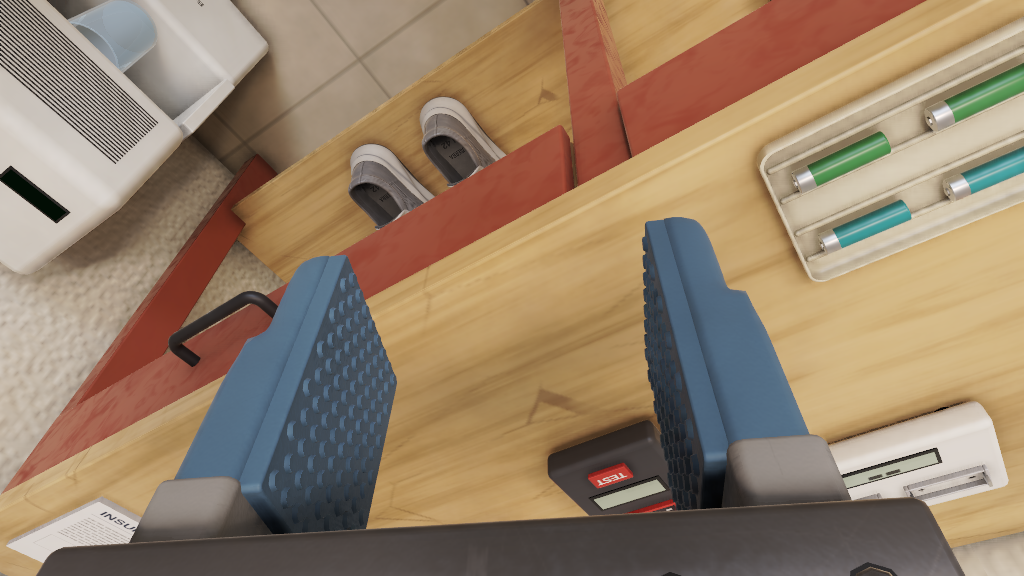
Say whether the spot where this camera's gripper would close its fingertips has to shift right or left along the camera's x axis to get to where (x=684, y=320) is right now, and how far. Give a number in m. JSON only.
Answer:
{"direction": "right", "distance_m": 0.027}

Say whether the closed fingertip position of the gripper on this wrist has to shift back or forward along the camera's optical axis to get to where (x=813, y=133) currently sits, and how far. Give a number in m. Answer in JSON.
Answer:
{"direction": "forward", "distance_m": 0.213}

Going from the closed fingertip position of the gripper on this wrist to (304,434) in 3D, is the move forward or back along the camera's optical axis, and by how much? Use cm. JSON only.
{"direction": "back", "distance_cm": 3.4}

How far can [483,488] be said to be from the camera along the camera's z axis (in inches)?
23.41

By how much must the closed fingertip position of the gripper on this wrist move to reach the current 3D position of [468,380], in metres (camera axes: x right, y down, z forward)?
(-0.033, 0.069, 0.367)

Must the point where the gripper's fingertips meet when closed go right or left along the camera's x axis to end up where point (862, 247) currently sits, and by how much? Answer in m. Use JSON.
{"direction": "right", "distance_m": 0.226}

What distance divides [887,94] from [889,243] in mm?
109

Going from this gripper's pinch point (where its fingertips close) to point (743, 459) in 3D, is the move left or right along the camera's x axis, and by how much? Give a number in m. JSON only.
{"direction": "right", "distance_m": 0.028}

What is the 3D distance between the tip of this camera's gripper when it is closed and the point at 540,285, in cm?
30.3

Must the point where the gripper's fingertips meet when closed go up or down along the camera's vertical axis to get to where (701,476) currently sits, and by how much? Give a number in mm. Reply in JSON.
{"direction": "down", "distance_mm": 19}

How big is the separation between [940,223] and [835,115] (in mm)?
113

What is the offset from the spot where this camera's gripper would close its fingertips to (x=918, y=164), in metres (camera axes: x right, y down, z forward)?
(0.237, -0.076, 0.234)

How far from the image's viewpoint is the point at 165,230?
1.17 m

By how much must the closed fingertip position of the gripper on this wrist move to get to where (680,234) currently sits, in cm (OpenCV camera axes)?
(3.0, -1.4, -2.2)

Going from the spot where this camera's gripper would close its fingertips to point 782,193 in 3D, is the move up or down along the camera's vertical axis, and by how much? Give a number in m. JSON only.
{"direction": "up", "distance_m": 0.062}

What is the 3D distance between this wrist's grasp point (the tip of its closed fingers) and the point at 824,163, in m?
0.29

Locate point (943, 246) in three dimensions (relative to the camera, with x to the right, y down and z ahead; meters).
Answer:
(0.277, -0.027, 0.404)

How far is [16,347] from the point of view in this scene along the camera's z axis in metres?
0.87

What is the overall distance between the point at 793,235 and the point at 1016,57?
5.44 inches

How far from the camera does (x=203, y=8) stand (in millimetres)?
1066
